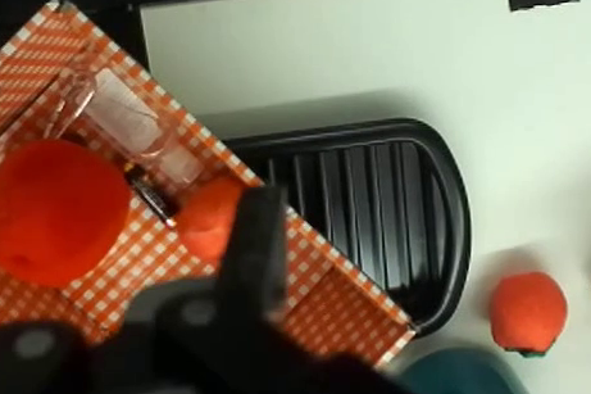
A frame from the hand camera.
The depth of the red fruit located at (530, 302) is 63 centimetres.
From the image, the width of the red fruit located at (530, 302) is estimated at 5 centimetres.
